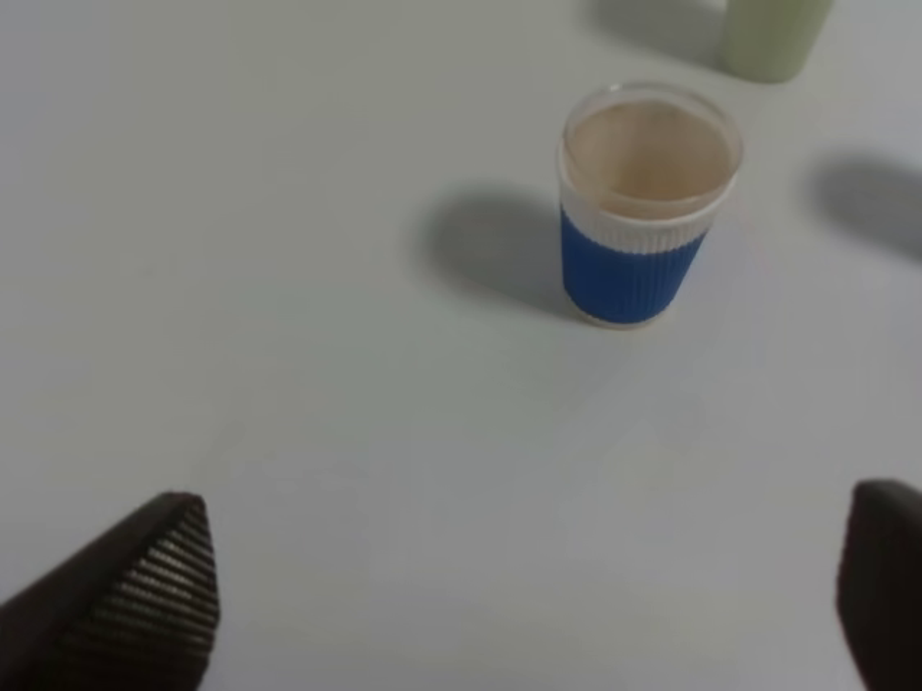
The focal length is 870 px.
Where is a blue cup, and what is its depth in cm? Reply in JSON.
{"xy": [654, 140], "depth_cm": 22.9}
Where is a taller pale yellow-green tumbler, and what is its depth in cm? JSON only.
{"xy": [770, 35], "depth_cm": 30.5}
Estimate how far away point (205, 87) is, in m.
0.325
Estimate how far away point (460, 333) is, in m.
0.266
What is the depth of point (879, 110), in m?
0.316
